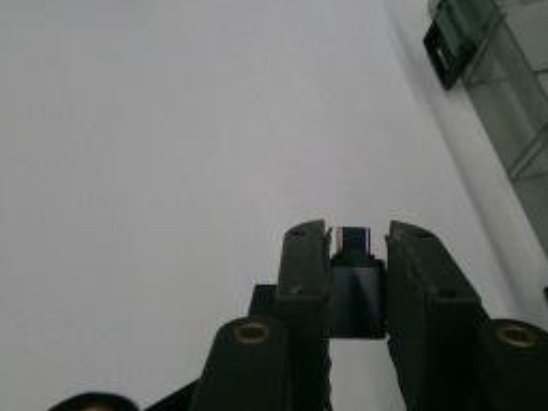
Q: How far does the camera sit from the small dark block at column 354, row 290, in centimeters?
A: 9 centimetres
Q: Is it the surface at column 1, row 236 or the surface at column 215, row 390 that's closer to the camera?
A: the surface at column 215, row 390
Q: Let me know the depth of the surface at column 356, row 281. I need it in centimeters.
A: 9 centimetres
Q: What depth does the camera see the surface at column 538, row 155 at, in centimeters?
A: 16 centimetres
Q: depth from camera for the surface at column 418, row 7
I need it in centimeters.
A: 22 centimetres
